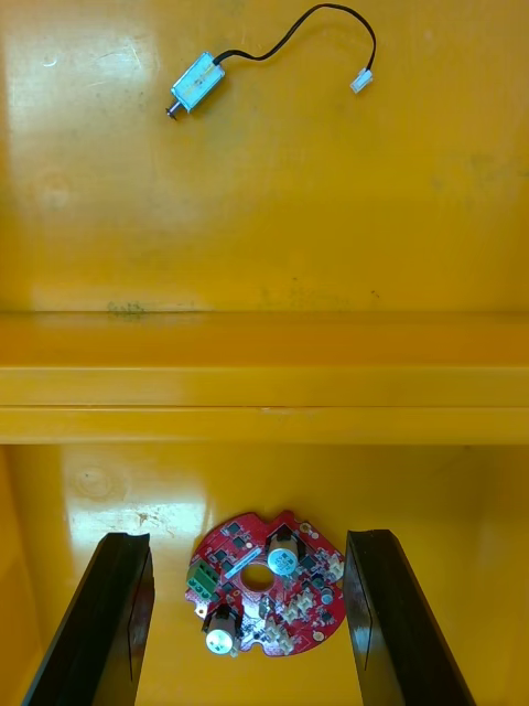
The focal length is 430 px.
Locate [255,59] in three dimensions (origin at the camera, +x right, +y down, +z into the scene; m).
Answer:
(0.000, -0.118, 0.178)

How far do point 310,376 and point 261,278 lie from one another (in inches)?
2.80

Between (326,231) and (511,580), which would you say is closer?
(326,231)

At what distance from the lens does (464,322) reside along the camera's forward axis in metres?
0.200

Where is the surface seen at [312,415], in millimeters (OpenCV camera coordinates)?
(21, 26, 153)

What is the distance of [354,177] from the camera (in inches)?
7.53

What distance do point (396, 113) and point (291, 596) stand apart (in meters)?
0.251

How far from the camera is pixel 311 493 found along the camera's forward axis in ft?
0.782

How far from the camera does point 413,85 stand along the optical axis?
18.1 centimetres

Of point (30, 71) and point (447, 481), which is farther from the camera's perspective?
point (447, 481)

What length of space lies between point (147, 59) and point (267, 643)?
1.004ft

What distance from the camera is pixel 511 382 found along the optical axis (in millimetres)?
149

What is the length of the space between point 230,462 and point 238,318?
8.1 centimetres

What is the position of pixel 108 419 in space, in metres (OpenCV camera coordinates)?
(-0.052, 0.028, 0.154)

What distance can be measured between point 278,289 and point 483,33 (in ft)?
0.439

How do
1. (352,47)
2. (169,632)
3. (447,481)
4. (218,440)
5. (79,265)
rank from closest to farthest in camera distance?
1. (218,440)
2. (352,47)
3. (79,265)
4. (447,481)
5. (169,632)

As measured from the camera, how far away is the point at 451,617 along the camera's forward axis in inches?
10.37

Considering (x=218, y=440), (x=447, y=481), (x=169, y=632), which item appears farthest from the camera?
(x=169, y=632)

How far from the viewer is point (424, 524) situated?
0.244 meters

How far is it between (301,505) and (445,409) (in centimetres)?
11.9

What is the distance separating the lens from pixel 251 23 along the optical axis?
6.87 inches

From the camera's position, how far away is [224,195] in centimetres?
19.4

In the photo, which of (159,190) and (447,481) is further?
(447,481)
